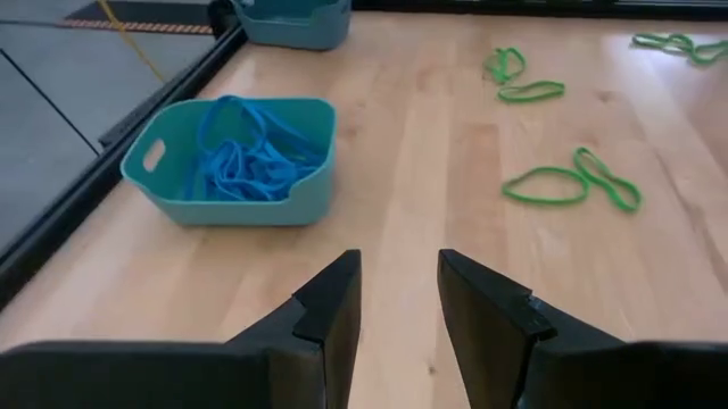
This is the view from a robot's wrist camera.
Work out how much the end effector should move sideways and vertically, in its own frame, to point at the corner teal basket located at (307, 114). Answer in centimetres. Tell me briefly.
Move 6.2 cm left and 2.3 cm up.
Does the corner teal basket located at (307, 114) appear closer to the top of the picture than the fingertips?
Yes.
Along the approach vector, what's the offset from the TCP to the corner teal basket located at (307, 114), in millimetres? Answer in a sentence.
The gripper's remaining advance to be level with the corner teal basket located at (307, 114) is 231 mm.
